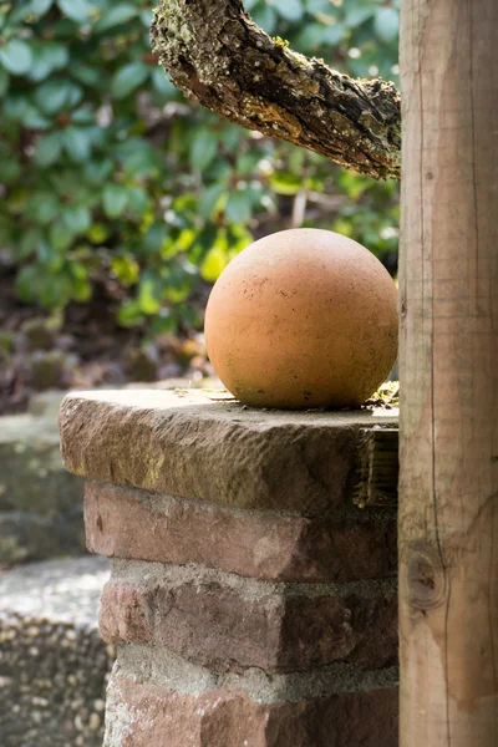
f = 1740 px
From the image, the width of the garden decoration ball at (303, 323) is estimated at 0.6 ft.
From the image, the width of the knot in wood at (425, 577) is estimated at 0.1 ft.
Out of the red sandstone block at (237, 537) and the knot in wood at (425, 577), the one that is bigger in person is the red sandstone block.
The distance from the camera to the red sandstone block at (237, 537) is 5.3 ft.
